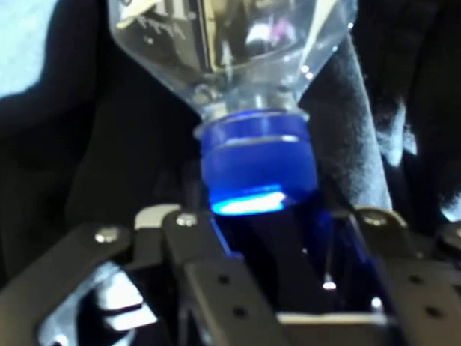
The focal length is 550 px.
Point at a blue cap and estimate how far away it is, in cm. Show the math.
Pixel: (257, 149)
Opposite edges: (202, 169), (312, 154)
Size in pixels = √((312 - 202)² + (169 - 154)²) = 111 px
Real size ≈ 2.9 cm
Distance = focal length × real size / size in pixels = 550 × 2.9 / 111 = 14.4 cm
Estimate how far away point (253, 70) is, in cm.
14.3
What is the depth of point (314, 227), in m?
0.150
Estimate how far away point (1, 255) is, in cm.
26.2
